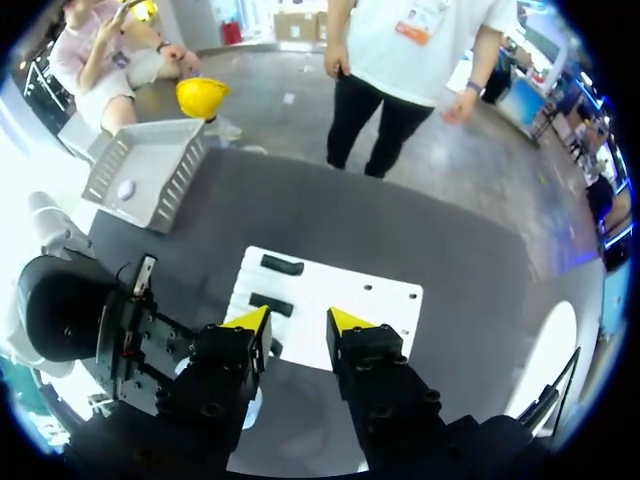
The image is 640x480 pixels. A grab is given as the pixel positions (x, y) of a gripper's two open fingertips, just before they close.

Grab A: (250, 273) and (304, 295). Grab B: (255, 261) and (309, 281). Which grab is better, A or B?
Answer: B

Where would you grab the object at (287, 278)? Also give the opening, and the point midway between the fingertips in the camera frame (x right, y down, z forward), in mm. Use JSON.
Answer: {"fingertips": [[280, 280], [287, 255]], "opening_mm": 41, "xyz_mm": [-35, 53, 316]}

